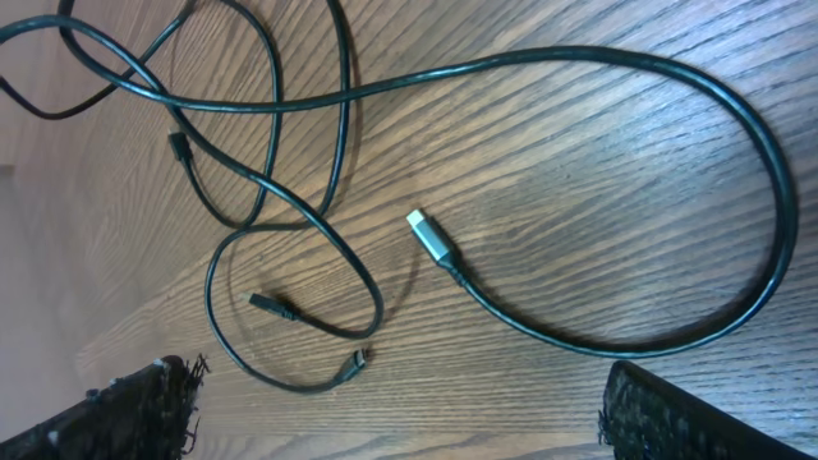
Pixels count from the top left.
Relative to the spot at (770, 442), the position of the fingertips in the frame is higher.
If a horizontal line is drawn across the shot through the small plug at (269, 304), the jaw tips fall below it.
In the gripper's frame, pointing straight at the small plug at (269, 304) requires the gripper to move down.
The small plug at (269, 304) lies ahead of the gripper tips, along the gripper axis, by 17.2 centimetres.
